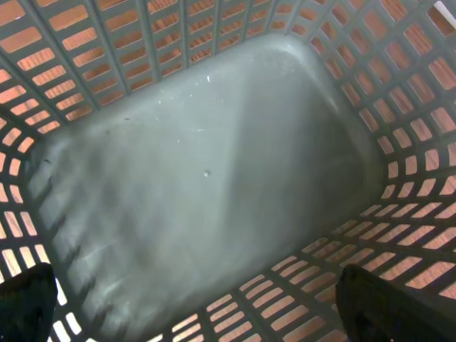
Measured only along the gripper's pointing direction, how far away from the fingertips is the grey basket @ 9,69? Round it. Use a full sentence.
Counting only the direction the gripper points, the grey basket @ 9,69 is ahead of the jaw tips by 6 in.

need to line the fingers up with the grey basket @ 9,69, which way, left or right? Use a full sentence.
From the hand's current position, the grey basket @ 9,69 is to the left.

